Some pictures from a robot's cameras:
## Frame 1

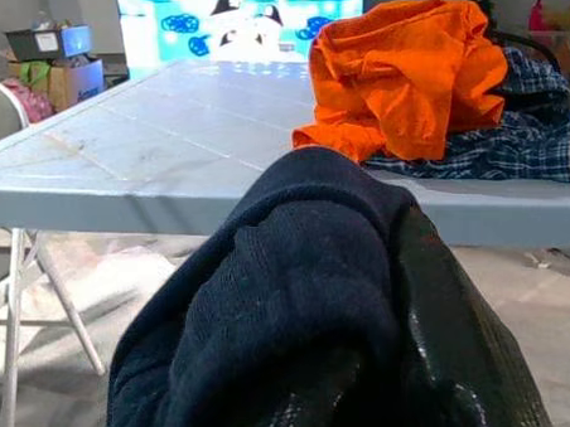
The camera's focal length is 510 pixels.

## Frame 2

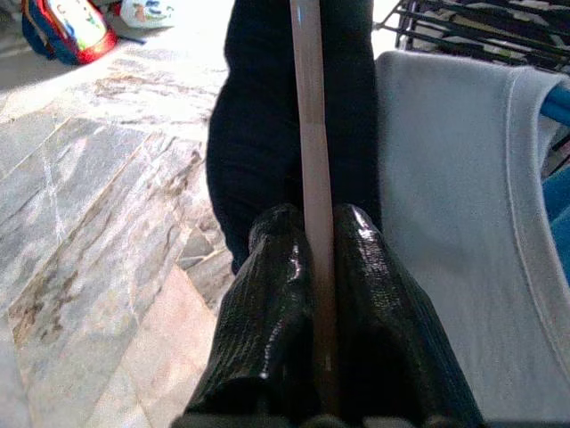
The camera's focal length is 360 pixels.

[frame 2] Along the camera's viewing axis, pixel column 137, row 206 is 42.6 inches out.
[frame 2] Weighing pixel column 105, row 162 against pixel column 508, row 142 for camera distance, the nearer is pixel column 508, row 142.
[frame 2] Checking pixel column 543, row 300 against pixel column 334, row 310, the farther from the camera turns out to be pixel column 543, row 300.
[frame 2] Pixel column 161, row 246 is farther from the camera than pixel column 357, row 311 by 37.0 inches.
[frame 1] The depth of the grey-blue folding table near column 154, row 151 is 23.2 inches.
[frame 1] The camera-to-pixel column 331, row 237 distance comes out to 2.7 inches.
